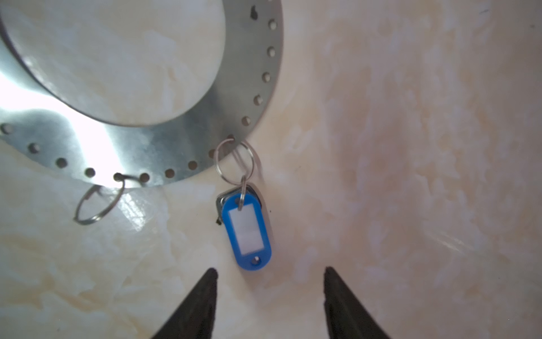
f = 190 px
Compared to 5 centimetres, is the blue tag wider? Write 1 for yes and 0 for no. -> 0
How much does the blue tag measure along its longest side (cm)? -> 4.8 centimetres, roughly.
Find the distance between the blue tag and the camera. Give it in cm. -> It's roughly 11.1 centimetres from the lens.
